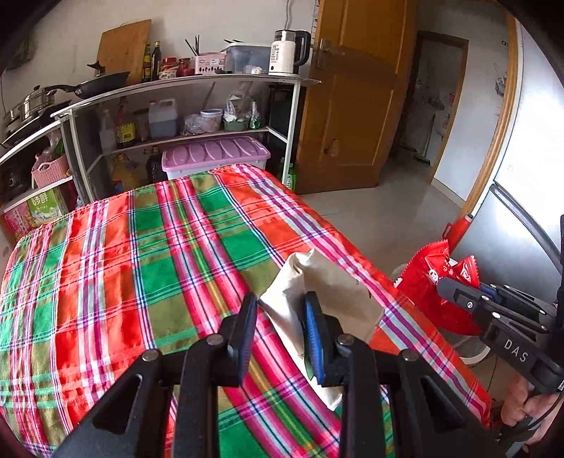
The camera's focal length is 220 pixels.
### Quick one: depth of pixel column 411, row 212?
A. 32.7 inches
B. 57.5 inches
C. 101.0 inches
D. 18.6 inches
B

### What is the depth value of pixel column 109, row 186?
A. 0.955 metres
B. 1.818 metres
A

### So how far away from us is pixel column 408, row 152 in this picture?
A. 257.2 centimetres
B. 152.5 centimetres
A

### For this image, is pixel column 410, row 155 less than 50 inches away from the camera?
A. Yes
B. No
B

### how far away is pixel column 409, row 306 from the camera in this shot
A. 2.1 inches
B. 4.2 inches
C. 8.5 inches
C

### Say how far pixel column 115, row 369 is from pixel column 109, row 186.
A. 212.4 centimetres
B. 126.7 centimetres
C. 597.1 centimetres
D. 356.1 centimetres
B

